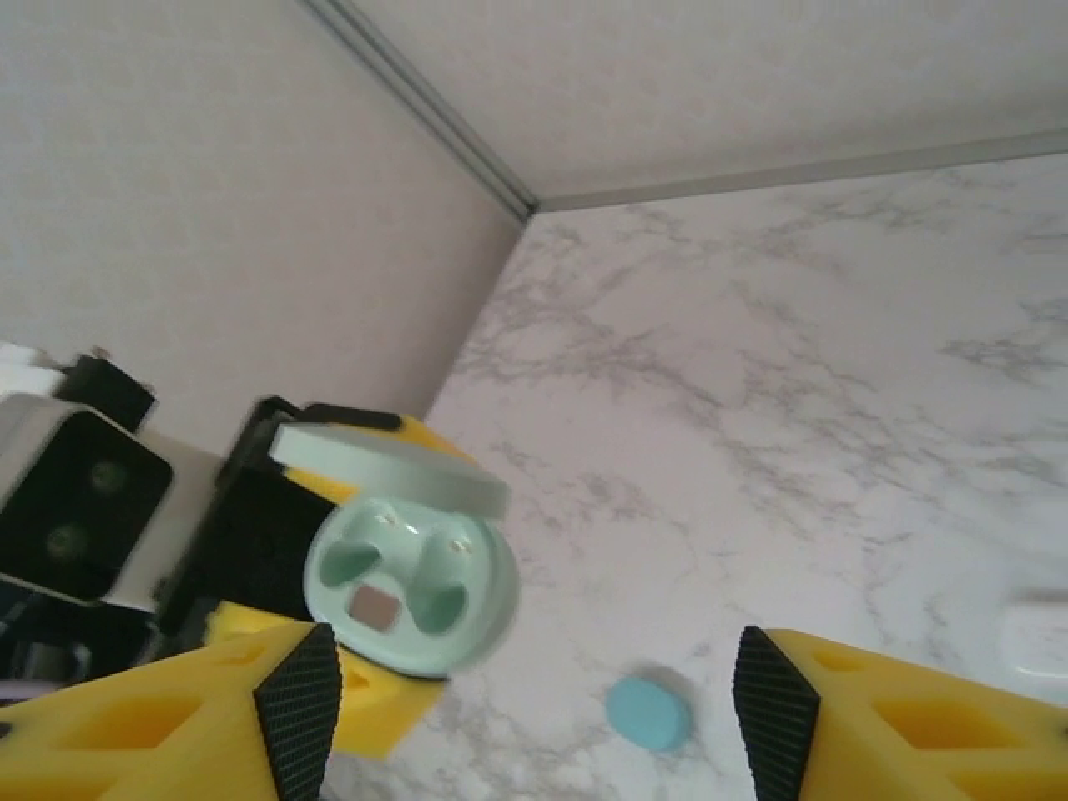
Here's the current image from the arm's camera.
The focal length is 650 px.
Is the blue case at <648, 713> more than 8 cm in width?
no
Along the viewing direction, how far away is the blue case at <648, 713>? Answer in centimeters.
about 44.4 cm
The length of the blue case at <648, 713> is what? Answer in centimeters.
about 6.1 cm
